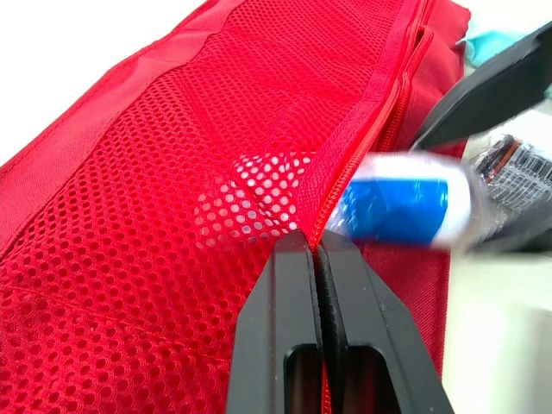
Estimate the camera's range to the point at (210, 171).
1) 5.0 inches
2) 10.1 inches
1) 5.0 inches
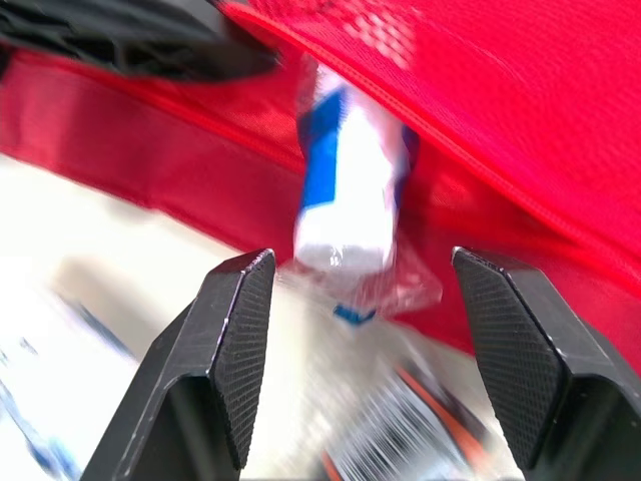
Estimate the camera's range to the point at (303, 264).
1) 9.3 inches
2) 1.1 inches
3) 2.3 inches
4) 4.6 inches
4) 4.6 inches
